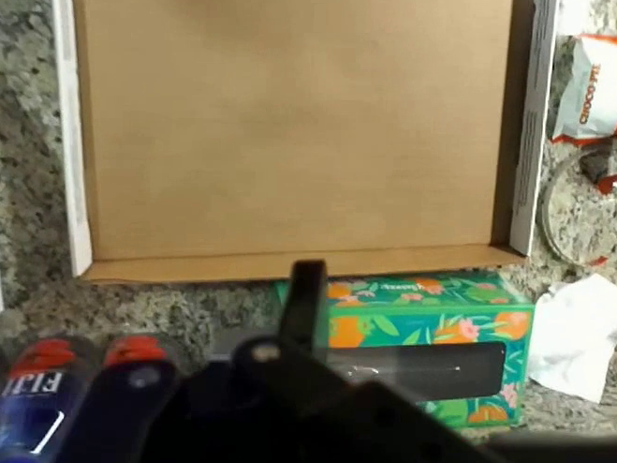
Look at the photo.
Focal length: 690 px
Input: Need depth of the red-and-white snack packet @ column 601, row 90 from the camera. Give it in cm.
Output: 59 cm
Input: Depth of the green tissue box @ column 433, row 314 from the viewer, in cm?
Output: 58 cm
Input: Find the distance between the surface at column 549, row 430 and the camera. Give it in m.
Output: 0.61 m
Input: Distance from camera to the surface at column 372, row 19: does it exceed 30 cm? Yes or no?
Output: yes
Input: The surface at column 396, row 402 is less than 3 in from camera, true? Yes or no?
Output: no
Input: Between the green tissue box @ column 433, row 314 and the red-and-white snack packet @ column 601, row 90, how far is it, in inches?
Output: 10 in
